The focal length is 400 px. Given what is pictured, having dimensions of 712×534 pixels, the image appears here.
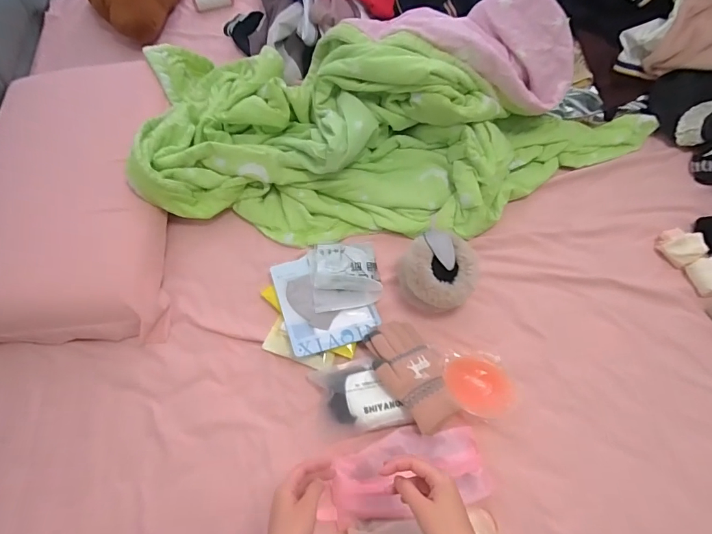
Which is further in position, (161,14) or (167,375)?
(161,14)

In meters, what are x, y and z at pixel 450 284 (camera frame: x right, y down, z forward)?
(0.169, 0.031, 0.719)

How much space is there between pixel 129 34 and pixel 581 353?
1399mm

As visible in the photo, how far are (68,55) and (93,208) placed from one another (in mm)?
406

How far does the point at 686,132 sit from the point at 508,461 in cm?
81.5

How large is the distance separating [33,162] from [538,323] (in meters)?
1.220

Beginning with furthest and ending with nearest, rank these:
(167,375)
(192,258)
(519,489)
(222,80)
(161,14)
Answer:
(161,14), (222,80), (192,258), (167,375), (519,489)

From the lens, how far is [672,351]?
0.753m

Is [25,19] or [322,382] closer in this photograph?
[322,382]

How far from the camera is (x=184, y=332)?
0.811 m

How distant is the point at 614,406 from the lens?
2.378ft

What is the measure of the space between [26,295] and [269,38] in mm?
826

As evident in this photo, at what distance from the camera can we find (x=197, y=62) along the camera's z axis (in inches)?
42.03

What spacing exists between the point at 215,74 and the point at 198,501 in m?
0.961

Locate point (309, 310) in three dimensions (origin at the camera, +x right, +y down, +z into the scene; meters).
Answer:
(-0.089, 0.083, 0.775)

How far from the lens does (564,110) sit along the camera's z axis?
3.240 feet

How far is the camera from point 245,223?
2.983 ft

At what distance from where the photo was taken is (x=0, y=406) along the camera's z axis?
0.765 metres

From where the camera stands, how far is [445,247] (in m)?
0.734

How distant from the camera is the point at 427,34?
818mm

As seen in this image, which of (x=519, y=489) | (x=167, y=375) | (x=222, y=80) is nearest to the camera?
(x=519, y=489)

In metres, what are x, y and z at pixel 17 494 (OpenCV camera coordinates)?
(-0.592, 0.398, 0.706)
